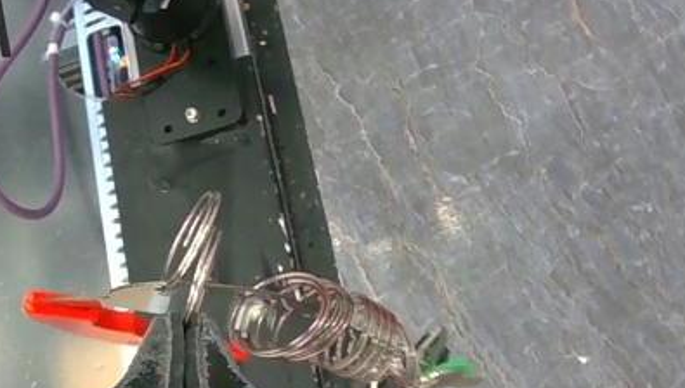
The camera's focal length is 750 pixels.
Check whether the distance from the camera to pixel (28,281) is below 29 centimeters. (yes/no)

No

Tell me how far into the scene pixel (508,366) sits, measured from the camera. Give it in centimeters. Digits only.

45.7

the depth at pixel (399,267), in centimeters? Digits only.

48.0

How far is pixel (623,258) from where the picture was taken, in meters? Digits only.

0.464

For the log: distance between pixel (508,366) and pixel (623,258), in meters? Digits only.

0.089

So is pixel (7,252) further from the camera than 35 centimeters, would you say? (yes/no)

Yes

